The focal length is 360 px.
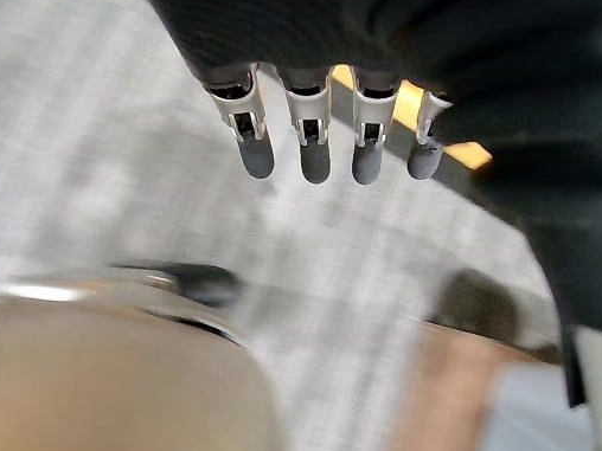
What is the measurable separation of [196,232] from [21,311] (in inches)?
14.50

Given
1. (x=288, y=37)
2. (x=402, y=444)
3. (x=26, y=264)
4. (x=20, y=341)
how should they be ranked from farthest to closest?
1. (x=402, y=444)
2. (x=26, y=264)
3. (x=20, y=341)
4. (x=288, y=37)

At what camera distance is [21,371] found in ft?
0.525

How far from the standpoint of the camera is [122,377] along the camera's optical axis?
17.5 cm

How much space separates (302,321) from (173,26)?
1.793 feet

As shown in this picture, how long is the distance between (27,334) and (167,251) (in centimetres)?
37.6

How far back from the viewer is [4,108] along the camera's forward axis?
51.9 cm

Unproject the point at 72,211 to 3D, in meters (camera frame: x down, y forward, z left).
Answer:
(-0.018, 0.526, 0.308)

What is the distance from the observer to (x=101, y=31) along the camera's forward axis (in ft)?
1.817

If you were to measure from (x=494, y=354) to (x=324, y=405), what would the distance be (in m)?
0.284

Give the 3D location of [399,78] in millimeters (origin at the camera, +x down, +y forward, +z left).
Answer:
(-48, 117, -33)

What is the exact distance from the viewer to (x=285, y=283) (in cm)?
58.6

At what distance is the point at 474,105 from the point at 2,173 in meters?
0.616

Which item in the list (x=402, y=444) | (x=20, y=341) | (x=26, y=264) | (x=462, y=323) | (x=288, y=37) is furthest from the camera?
(x=462, y=323)

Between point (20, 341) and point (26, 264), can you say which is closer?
point (20, 341)

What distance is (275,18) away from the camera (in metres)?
0.071

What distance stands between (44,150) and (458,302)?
2.316 feet

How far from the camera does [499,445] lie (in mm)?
442

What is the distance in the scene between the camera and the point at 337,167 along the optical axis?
623 millimetres

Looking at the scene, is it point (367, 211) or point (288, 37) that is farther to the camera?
point (367, 211)

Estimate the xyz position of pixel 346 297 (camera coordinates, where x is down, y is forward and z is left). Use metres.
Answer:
(0.126, 0.610, -0.081)

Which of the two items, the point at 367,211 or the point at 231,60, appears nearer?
the point at 231,60

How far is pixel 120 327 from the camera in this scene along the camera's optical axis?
203 mm
